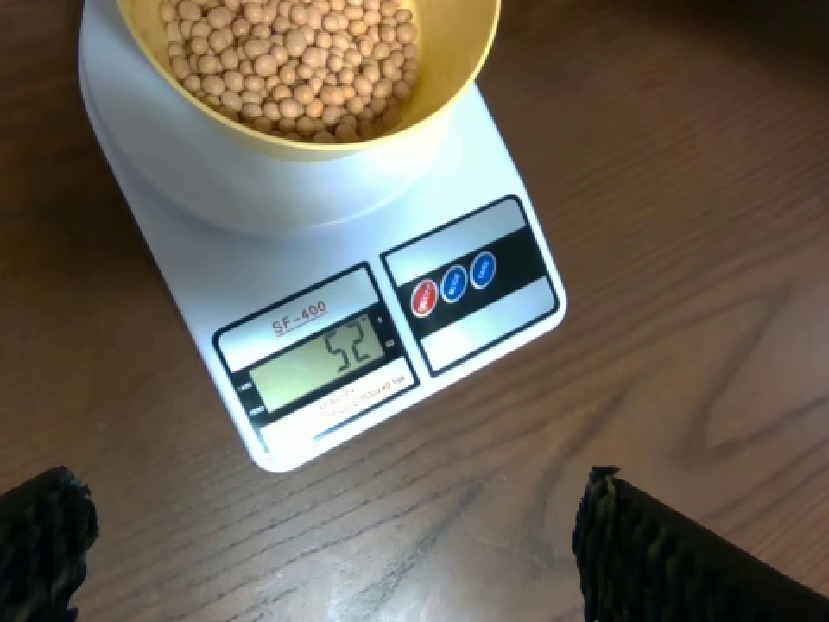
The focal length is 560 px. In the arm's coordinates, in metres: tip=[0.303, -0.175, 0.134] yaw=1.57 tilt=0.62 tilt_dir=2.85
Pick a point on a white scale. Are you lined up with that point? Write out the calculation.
White scale: pixel (354, 304)
Where the gripper would land if lowered vertically: (274, 438)
Gap right in the picture ~ 0.030 m
Gap up in the picture ~ 0.052 m
Picture right, in the arm's axes = (cos(yaw), sin(yaw)) = (cos(1.57), sin(1.57)) = (0.001, 1.000)
Picture up, in the arm's axes = (-sin(yaw), cos(yaw)) = (-1.000, 0.001)
Move = gap right * picture right + gap up * picture up = 0.030 * (0.001, 1.000) + 0.052 * (-1.000, 0.001) = (-0.052, 0.030) m
Target = tip + move = (0.303, -0.175) + (-0.052, 0.030) = (0.251, -0.145) m
Length of the move = sqrt((-0.052)**2 + 0.030**2) = 0.060 m
Lined up (within 0.02 m)? 0.060 >= 0.02, so no
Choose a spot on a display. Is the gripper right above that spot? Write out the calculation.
Display: pixel (346, 346)
Where the gripper would land if lowered vertically: (274, 438)
Gap right in the picture ~ 0.027 m
Gap up in the picture ~ 0.036 m
Picture right, in the arm's axes = (cos(yaw), sin(yaw)) = (cos(1.57), sin(1.57)) = (0.001, 1.000)
Picture up, in the arm's axes = (-sin(yaw), cos(yaw)) = (-1.000, 0.001)
Move = gap right * picture right + gap up * picture up = 0.027 * (0.001, 1.000) + 0.036 * (-1.000, 0.001) = (-0.036, 0.027) m
Target = tip + move = (0.303, -0.175) + (-0.036, 0.027) = (0.267, -0.148) m
Length of the move = sqrt((-0.036)**2 + 0.027**2) = 0.045 m
Lined up (within 0.02 m)? 0.045 >= 0.02, so no
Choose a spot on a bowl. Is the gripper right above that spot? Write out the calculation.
Bowl: pixel (453, 42)
Where the gripper would land if lowered vertically: (274, 438)
Gap right in the picture ~ 0.054 m
Gap up in the picture ~ 0.139 m
Picture right, in the arm's axes = (cos(yaw), sin(yaw)) = (cos(1.57), sin(1.57)) = (0.001, 1.000)
Picture up, in the arm's axes = (-sin(yaw), cos(yaw)) = (-1.000, 0.001)
Move = gap right * picture right + gap up * picture up = 0.054 * (0.001, 1.000) + 0.139 * (-1.000, 0.001) = (-0.139, 0.054) m
Target = tip + move = (0.303, -0.175) + (-0.139, 0.054) = (0.164, -0.121) m
Length of the move = sqrt((-0.139)**2 + 0.054**2) = 0.149 m
Lined up (within 0.02 m)? 0.149 >= 0.02, so no
